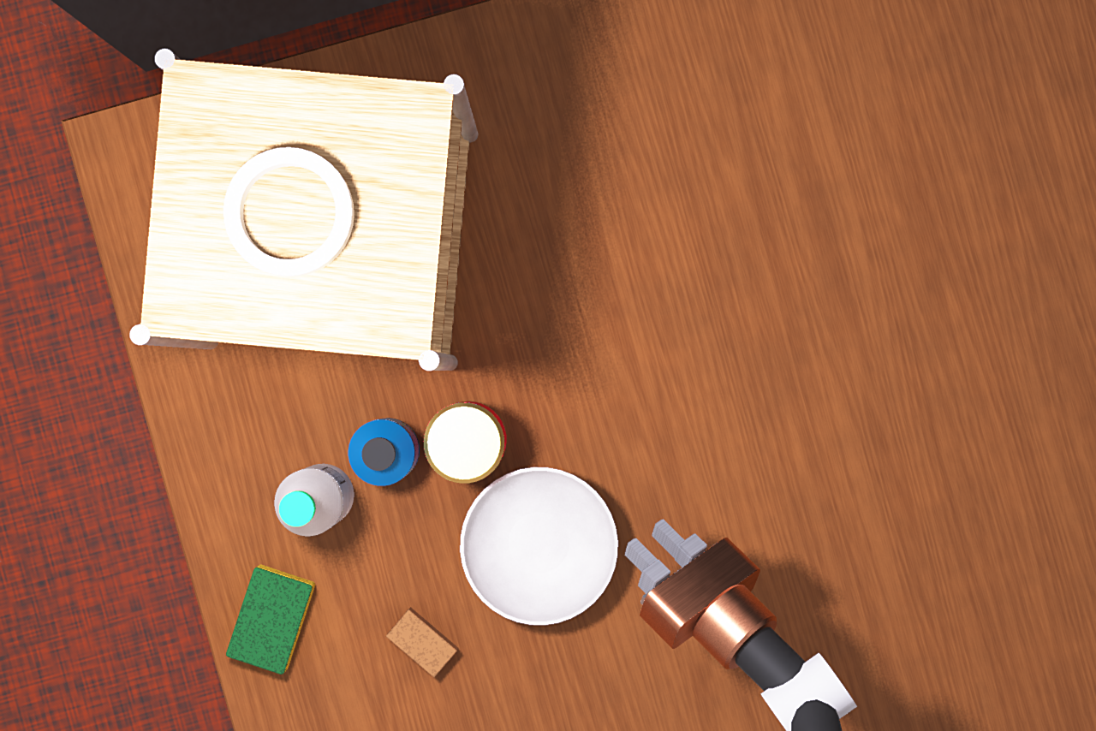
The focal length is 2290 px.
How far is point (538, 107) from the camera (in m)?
2.199
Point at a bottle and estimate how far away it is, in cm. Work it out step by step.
Location: (313, 499)
Endpoints: (299, 470), (328, 528)
Apparent size = √((328 − 299)² + (528 − 470)²) = 65 px
Physical size ≈ 5.7 cm
Distance from the camera = focal length × physical size / apparent size = 2290 × 5.7 / 65 = 200.8 cm
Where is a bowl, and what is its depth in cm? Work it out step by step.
Location: (539, 546)
Endpoints: (539, 467), (539, 624)
Apparent size = 624 − 467 = 157 px
Physical size ≈ 14.8 cm
Distance from the camera = focal length × physical size / apparent size = 2290 × 14.8 / 157 = 215.9 cm
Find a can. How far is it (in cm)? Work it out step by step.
Location: (465, 442)
Endpoints: (446, 478), (483, 404)
Apparent size = √((483 − 446)² + (478 − 404)²) = 83 px
Physical size ≈ 7.6 cm
Distance from the camera = focal length × physical size / apparent size = 2290 × 7.6 / 83 = 209.7 cm
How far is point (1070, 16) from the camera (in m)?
2.199
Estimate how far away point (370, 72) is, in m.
2.199
